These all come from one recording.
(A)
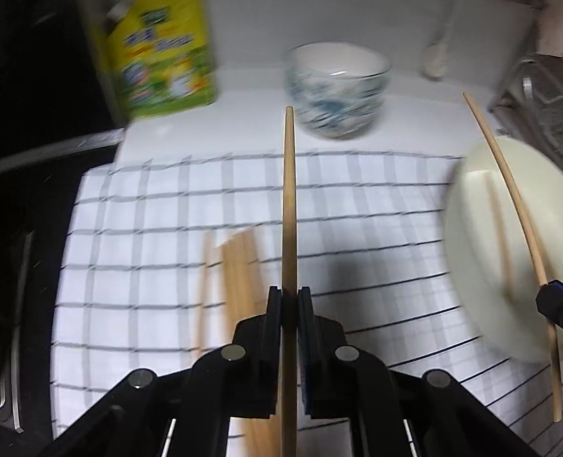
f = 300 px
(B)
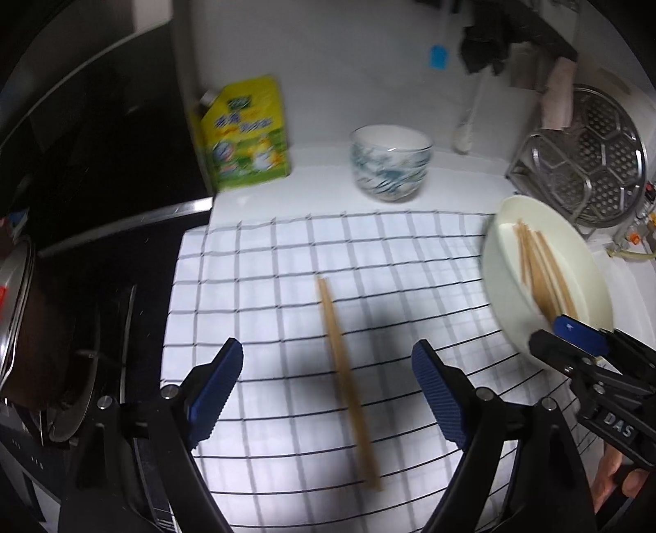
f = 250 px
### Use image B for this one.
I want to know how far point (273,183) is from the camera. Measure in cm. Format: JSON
{"result_cm": 39.8}

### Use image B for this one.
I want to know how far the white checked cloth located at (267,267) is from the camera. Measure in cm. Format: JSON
{"result_cm": 29.7}

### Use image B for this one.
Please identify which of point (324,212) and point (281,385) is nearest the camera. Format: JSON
{"result": "point (281,385)"}

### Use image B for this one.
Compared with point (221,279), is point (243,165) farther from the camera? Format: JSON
{"result": true}

